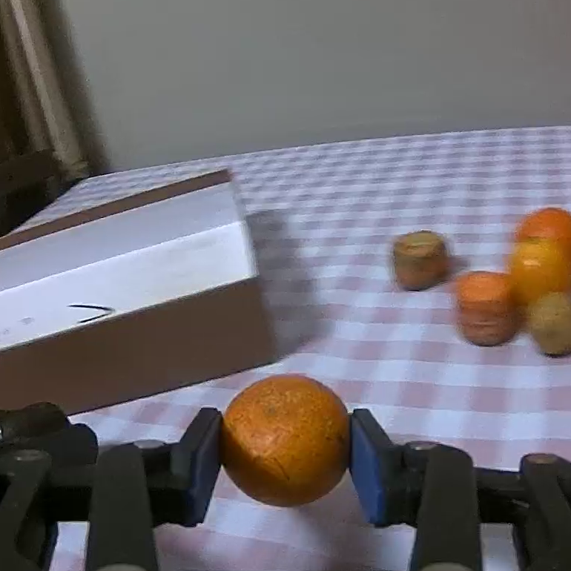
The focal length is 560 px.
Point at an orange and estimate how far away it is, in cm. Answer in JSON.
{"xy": [284, 441], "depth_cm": 12.6}
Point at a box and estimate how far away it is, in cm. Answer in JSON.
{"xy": [0, 324], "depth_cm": 37.4}
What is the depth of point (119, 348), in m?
0.24
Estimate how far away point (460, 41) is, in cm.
52.8
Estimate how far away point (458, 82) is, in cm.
55.2
